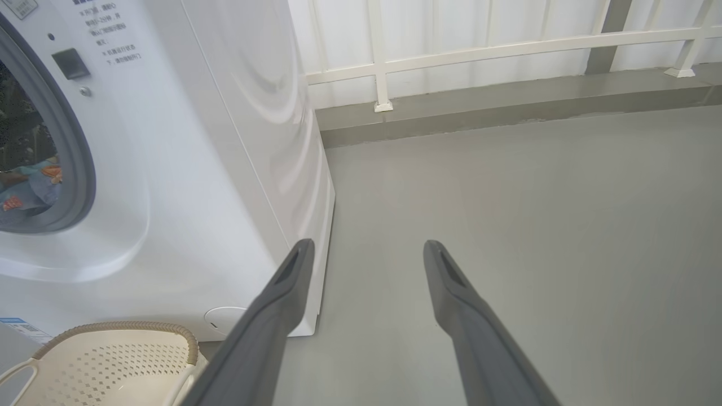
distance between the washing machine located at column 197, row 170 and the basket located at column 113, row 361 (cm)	45.2
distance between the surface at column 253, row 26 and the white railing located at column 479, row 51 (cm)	94.9
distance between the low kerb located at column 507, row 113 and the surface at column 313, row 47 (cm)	77.0
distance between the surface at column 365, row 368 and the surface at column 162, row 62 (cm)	46.8
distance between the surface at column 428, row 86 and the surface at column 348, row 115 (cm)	37.5
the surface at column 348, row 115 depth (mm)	1118
